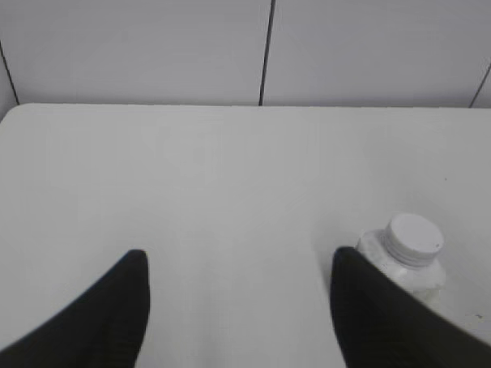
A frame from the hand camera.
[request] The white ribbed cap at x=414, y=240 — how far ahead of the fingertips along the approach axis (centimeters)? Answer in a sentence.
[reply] Along the tool axis, the white ribbed cap at x=414, y=240 sits beyond the tool tip by 13.2 cm.
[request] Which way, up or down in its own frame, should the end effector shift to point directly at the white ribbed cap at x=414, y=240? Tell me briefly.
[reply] Go down.
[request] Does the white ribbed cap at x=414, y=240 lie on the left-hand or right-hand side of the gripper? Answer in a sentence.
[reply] Horizontally, the white ribbed cap at x=414, y=240 is offset from the gripper to the right.
